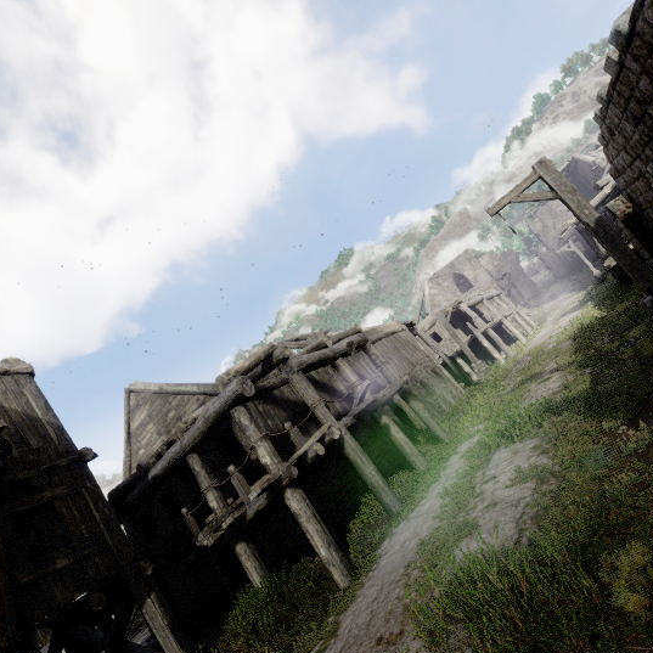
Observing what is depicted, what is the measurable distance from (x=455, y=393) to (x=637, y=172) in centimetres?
1414

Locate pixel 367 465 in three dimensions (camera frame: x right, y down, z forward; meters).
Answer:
(1.06, 3.57, 9.81)

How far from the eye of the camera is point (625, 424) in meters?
6.39

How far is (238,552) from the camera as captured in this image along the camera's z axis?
9165 mm

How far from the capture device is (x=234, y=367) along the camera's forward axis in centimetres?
981

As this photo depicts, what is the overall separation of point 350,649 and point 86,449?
7.17m

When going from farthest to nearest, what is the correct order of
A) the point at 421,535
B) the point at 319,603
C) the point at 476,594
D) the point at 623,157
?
the point at 623,157 > the point at 319,603 > the point at 421,535 > the point at 476,594

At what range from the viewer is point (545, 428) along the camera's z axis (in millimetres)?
7662

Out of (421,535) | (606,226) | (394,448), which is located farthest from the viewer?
(394,448)

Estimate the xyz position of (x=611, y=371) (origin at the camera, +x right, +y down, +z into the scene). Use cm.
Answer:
(653, 106, 889)

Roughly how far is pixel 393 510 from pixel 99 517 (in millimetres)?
6721

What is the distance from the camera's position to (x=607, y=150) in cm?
1115

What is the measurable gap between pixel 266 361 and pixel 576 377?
8.29 m

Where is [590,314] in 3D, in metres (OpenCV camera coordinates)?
(12.50, -0.52, 18.43)

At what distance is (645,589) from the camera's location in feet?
10.9

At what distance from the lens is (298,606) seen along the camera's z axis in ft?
24.9

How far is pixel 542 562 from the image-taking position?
4.00 m

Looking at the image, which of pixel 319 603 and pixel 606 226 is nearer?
pixel 319 603

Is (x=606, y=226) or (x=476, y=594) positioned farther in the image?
(x=606, y=226)

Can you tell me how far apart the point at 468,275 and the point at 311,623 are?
46223 mm

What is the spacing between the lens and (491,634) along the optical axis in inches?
140

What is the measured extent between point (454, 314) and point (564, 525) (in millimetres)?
29178

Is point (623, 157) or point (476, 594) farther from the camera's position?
point (623, 157)
